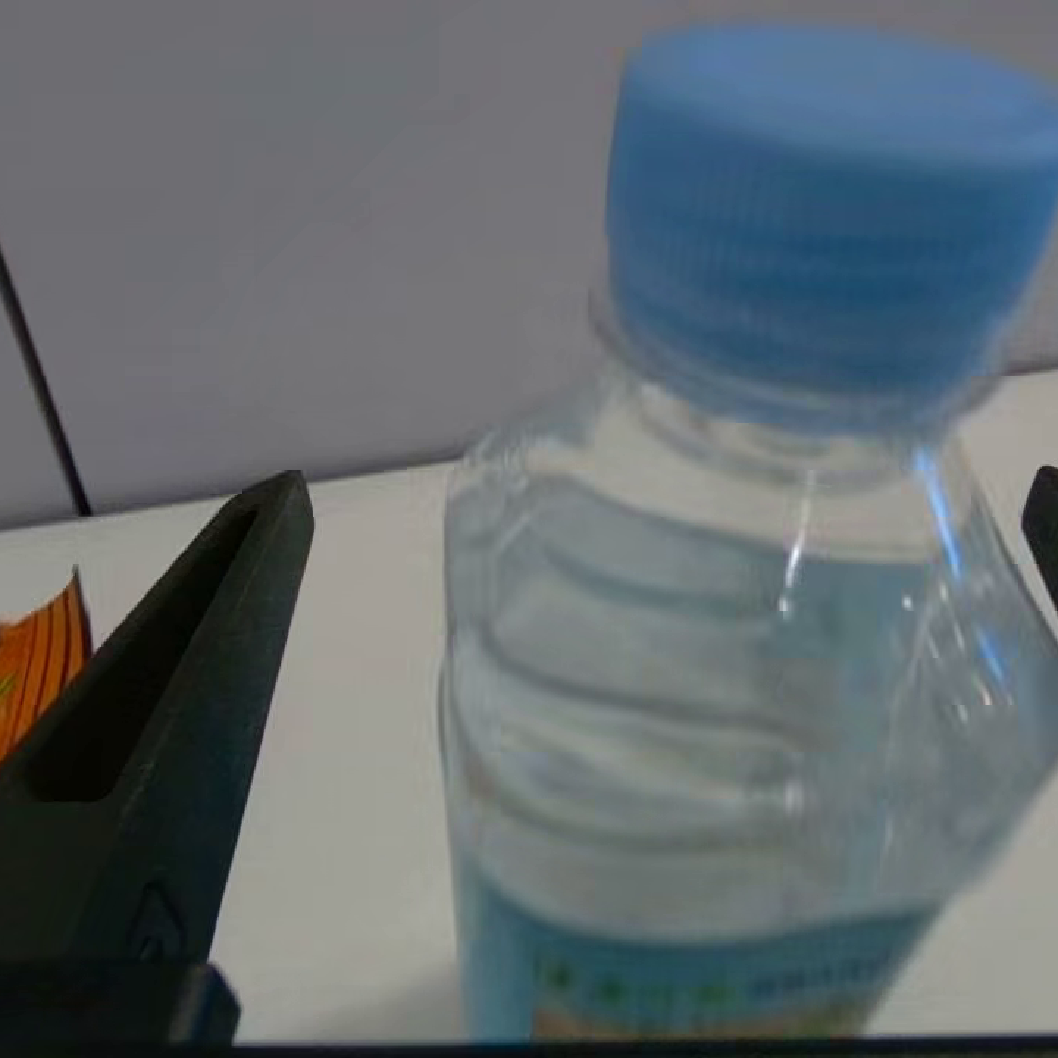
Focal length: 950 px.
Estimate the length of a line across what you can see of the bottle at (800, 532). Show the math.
True span ≈ 18.2 cm
Opposite edges: (445, 530), (998, 534)
Apparent span = √((998 - 445)² + (534 - 530)²) = 553 px
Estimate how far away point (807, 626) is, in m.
0.274
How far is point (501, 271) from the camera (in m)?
0.287
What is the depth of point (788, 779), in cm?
23.0
